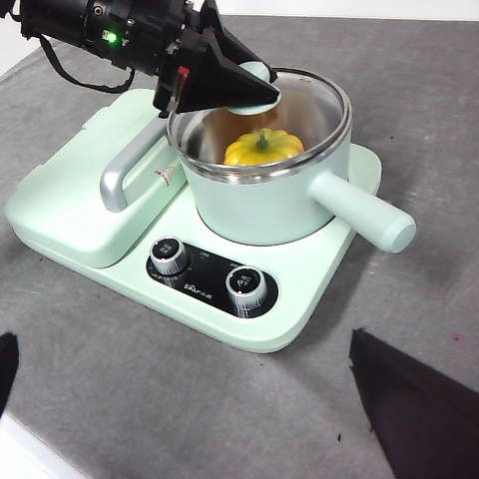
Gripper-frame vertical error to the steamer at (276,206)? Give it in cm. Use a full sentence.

The up/down move of the end effector in its own frame that lines it up with the steamer at (276,206) is 4.0 centimetres down.

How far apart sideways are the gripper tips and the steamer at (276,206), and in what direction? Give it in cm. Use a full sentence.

Measured sideways from the fingers, the position of the steamer at (276,206) is 7.8 centimetres to the right.

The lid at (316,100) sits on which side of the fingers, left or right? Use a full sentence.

The lid at (316,100) is positioned to the gripper's right.

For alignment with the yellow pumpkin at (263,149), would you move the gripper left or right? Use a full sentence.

The side of the gripper that the yellow pumpkin at (263,149) is on is the right.

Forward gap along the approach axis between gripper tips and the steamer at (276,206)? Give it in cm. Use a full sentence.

Projected onto the approach axis, the distance from the fingertips to the steamer at (276,206) comes to 25.8 centimetres.

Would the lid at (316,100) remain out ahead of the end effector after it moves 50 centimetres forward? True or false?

False

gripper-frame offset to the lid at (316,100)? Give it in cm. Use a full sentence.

The fingertips will meet the lid at (316,100) after a gripper-frame move of 12.2 centimetres to the right, 4.0 centimetres up and 33.0 centimetres forward.

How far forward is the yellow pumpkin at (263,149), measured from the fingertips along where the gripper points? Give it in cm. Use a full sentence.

Ignoring sideways offset, the yellow pumpkin at (263,149) is ahead of the fingertips along the approach axis by 32.5 centimetres.

